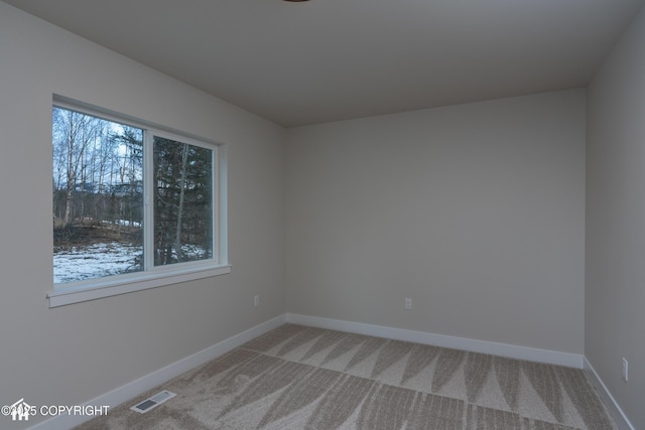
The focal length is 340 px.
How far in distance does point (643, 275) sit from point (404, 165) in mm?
2256

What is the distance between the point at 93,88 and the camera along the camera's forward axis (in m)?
2.29

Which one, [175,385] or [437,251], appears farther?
[437,251]

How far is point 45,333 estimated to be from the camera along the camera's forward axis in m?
2.03

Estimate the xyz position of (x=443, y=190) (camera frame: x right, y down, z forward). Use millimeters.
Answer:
(1271, -253, 3574)

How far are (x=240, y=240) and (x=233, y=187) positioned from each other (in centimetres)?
56

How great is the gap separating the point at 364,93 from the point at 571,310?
2.72 metres

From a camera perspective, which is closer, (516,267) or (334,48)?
(334,48)

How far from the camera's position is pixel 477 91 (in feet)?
10.2

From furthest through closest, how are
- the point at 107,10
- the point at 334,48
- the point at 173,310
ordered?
the point at 173,310 > the point at 334,48 > the point at 107,10

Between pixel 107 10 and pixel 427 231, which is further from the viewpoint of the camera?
pixel 427 231

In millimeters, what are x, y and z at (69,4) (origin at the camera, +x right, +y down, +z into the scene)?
(-1390, -1155, 1873)

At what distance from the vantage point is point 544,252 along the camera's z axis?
3168 millimetres

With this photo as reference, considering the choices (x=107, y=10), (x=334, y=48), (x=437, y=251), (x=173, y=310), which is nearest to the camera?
(x=107, y=10)

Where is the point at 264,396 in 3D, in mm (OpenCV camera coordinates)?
(-428, 1340, 2523)

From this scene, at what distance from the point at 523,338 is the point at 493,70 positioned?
7.97 feet

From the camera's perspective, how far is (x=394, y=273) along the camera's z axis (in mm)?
3811

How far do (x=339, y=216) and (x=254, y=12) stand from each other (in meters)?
2.54

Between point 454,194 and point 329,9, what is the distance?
7.53ft

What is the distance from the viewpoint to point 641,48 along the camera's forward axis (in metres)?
1.91

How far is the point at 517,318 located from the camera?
325 cm

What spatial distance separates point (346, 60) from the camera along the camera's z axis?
2535mm

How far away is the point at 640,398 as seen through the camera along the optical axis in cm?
188
